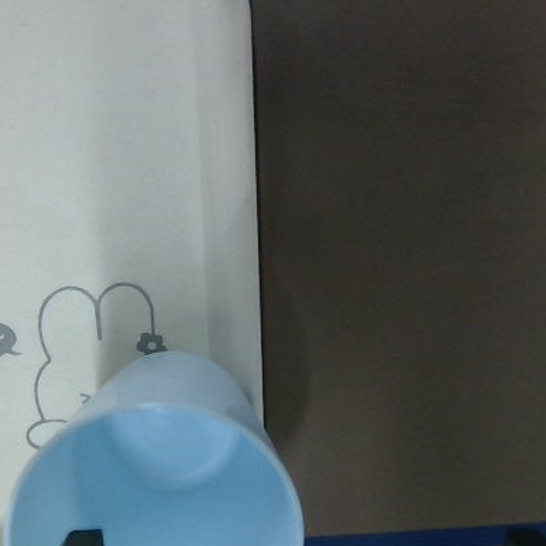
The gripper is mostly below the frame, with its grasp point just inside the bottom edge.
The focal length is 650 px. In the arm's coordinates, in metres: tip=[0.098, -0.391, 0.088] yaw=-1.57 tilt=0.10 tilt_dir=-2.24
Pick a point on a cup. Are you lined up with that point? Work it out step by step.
Cup: pixel (165, 463)
Going straight down, the gripper lands at: (303, 519)
Gap right in the image ≈ -0.043 m
Gap up in the image ≈ -0.017 m (measured parallel to the ground, though from here the point appears above the landing spot)
Image right, in the arm's axes = (cos(yaw), sin(yaw)) = (cos(-1.57), sin(-1.57)) = (0.001, -1.000)
Image up, in the arm's axes = (-sin(yaw), cos(yaw)) = (1.000, 0.001)
Move = gap right × image right + gap up × image up = -0.043 × (0.001, -1.000) + (-0.017) × (1.000, 0.001) = (-0.017, 0.043) m
Target = tip + move = (0.098, -0.391) + (-0.017, 0.043) = (0.081, -0.348) m
Length of the move = √((-0.017)² + 0.043²) = 0.046 m
Lined up (within 0.02 m)? 0.046 ≥ 0.02, so no
